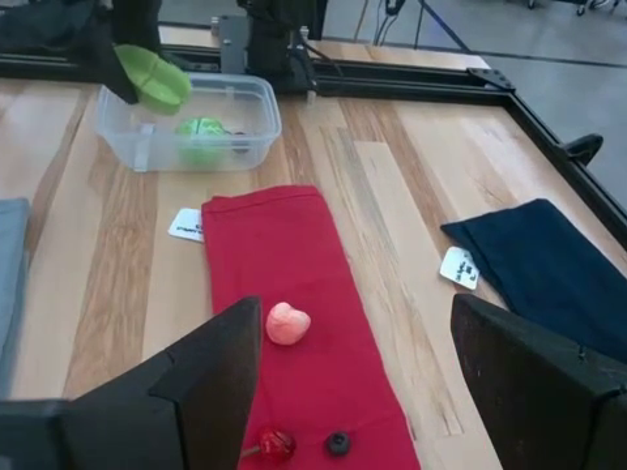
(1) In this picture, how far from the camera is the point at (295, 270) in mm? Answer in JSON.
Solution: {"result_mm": 357}
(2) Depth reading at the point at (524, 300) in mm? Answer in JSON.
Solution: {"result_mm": 380}
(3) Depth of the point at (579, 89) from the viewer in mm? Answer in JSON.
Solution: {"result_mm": 2964}
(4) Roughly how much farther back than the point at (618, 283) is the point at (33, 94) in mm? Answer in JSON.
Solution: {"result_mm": 87}
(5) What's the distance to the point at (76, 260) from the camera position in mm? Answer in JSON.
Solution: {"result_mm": 342}
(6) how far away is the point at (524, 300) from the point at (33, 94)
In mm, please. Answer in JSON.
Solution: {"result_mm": 569}
